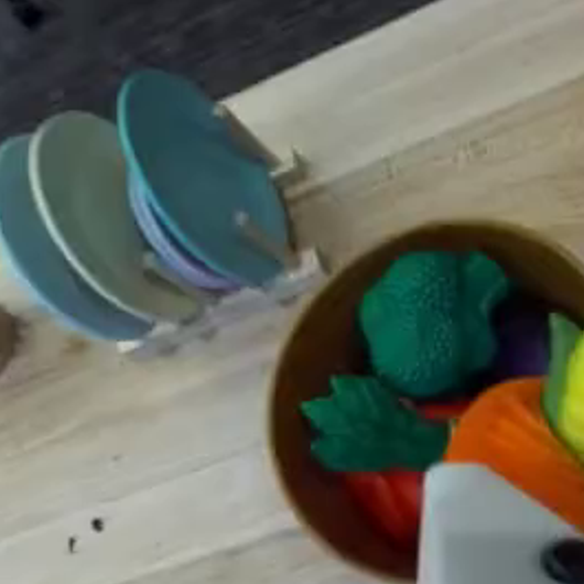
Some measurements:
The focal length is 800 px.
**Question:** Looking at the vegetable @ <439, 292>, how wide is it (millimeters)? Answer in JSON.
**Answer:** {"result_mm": 49}

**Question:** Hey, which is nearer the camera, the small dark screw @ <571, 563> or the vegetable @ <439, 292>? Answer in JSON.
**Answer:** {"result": "small dark screw"}

